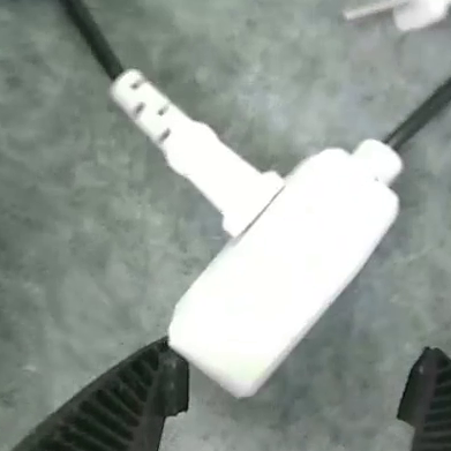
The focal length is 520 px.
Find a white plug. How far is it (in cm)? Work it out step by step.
Position in the image: (198, 152)
Edges: (112, 81), (261, 210)
Span in the image = √((261 - 112)² + (210 - 81)²) = 197 px
Actual span ≈ 3.9 cm
Distance from the camera = focal length · actual span / span in the image = 520 · 3.9 / 197 = 10.3 cm
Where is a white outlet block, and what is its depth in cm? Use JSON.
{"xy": [284, 273], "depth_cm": 10.4}
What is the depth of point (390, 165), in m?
0.102
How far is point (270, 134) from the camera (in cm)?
12.0
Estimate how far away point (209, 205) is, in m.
0.122
